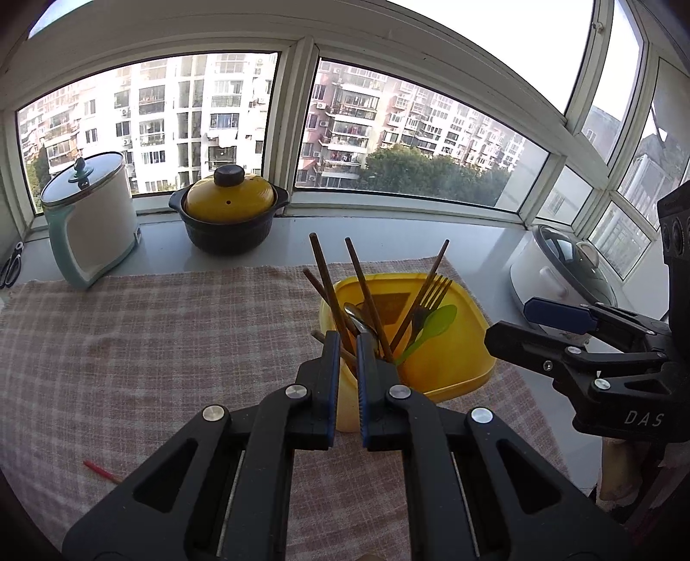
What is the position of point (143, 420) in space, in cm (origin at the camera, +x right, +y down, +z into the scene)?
(-21.9, 15.9, 18.9)

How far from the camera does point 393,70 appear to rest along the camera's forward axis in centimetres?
38.6

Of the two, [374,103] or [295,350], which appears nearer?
[295,350]

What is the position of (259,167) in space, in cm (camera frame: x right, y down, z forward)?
(-17.6, -21.3, 48.9)

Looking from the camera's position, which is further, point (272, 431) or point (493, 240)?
point (493, 240)

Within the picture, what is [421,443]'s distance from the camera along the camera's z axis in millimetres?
57

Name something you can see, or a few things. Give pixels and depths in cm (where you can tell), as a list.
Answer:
- chopsticks (327, 285)
- small red stick (101, 471)
- cloth (151, 345): 25.4 cm

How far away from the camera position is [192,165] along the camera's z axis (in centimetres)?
43.2

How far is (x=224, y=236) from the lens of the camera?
0.354 meters

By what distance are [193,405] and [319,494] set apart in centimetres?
16.0

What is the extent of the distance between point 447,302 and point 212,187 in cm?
35.5

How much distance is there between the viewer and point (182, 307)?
307 mm

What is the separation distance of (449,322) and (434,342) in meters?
0.034

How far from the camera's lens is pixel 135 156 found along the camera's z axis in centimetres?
36.1

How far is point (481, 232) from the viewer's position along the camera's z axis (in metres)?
0.692

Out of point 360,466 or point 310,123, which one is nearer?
point 360,466

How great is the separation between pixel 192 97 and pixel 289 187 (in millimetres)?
272

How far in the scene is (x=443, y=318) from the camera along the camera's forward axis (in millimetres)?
251
